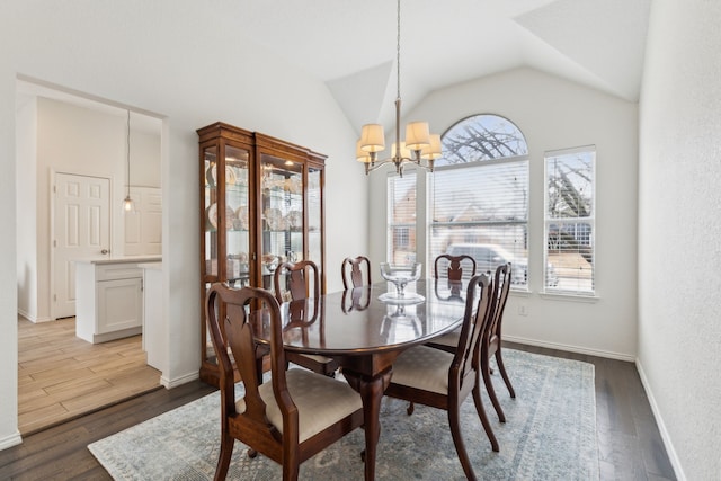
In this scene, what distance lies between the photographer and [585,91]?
348cm

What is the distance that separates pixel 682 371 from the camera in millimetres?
1721

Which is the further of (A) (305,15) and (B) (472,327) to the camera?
(A) (305,15)

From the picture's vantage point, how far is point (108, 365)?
3207 millimetres

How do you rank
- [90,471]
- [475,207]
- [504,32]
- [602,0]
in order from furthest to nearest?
[475,207]
[504,32]
[602,0]
[90,471]

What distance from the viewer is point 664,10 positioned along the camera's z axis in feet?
6.85

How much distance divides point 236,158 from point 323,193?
1189mm

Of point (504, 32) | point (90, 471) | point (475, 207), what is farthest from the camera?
point (475, 207)

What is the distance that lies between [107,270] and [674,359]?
5.01 meters

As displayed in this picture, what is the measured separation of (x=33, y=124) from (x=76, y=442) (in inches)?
192

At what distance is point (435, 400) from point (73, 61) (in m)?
3.00

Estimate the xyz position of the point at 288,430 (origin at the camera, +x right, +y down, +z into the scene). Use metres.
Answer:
(-0.27, 0.71, 1.28)

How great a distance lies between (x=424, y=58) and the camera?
368cm

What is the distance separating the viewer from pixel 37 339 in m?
3.99

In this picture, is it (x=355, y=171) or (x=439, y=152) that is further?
(x=355, y=171)

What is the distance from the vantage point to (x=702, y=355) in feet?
4.67

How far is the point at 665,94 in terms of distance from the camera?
6.86 ft

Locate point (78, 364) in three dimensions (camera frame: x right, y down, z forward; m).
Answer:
(-2.65, 1.16, 3.23)

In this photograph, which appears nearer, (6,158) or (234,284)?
(6,158)

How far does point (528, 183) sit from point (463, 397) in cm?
289

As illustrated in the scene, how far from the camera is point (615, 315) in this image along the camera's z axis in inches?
134

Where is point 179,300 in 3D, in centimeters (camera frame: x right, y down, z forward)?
(-147, 49, 280)

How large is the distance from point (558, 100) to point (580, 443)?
127 inches
